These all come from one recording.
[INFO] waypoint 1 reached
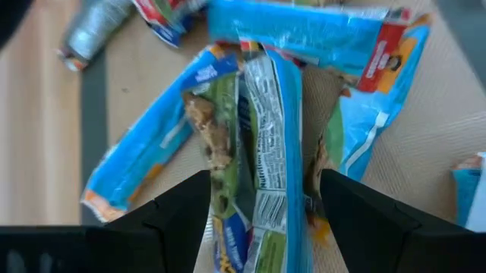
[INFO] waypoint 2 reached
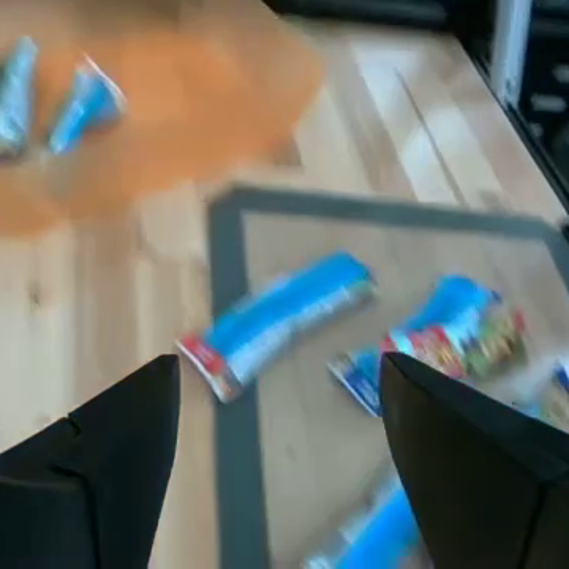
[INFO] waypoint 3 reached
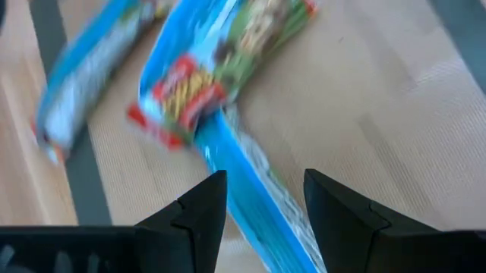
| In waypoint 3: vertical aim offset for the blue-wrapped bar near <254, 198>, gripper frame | Down 1.0 inches |
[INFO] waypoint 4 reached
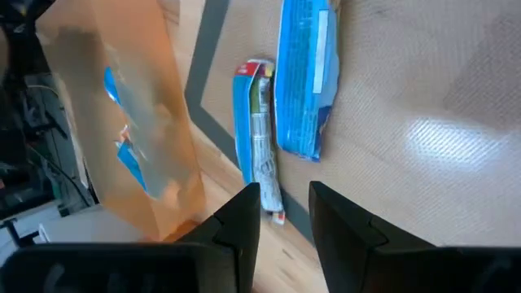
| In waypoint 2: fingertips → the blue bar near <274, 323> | 7.2 inches |
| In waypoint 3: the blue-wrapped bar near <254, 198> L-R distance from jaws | Left 0.2 inches |
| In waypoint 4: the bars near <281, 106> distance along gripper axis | 3.2 inches |
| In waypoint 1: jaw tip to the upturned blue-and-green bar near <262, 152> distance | 0.8 inches |
